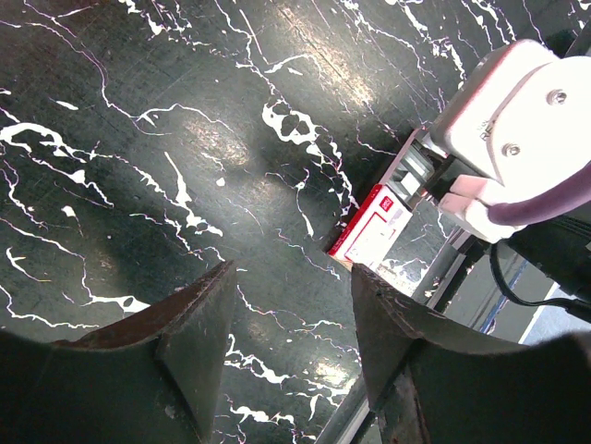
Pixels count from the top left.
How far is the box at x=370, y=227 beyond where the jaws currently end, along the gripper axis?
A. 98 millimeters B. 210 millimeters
A.
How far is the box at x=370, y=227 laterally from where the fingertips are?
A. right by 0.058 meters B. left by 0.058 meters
A.
